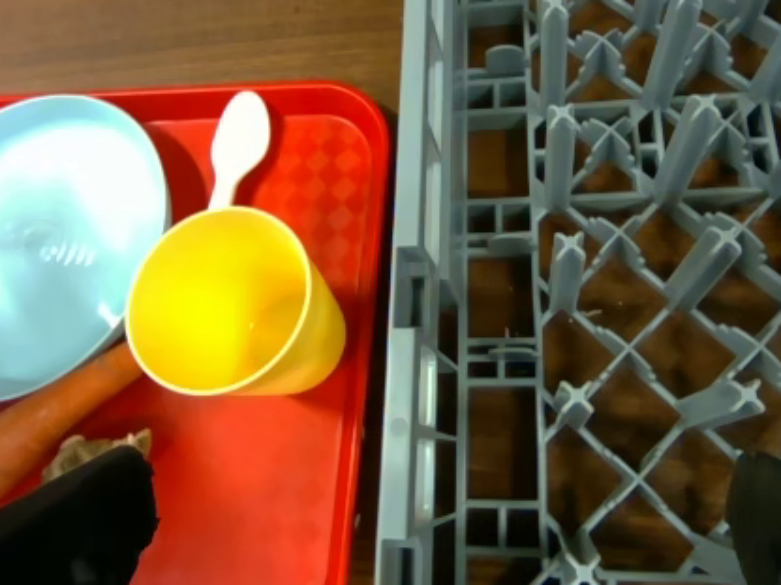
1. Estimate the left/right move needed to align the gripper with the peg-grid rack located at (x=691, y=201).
12.0 cm to the right, more or less.
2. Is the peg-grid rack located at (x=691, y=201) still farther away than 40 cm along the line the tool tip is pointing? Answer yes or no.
No.
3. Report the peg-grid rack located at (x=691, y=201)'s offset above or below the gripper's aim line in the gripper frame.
It's 2.7 cm down in the gripper's frame.
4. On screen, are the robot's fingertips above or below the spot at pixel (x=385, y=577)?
In the image, the robot's fingertips are above the spot at pixel (x=385, y=577).
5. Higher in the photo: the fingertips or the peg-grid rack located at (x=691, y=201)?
In the photo, the peg-grid rack located at (x=691, y=201) appears higher than the fingertips.
